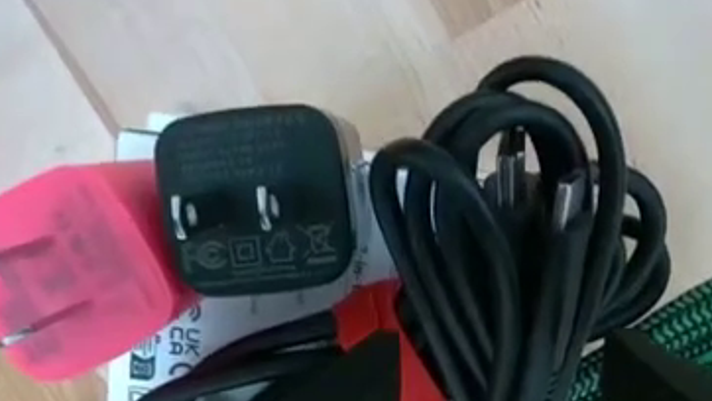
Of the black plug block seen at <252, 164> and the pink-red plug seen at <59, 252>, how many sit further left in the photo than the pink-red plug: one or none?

None

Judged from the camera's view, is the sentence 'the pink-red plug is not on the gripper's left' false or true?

False

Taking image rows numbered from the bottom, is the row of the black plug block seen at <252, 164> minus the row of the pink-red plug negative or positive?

Positive

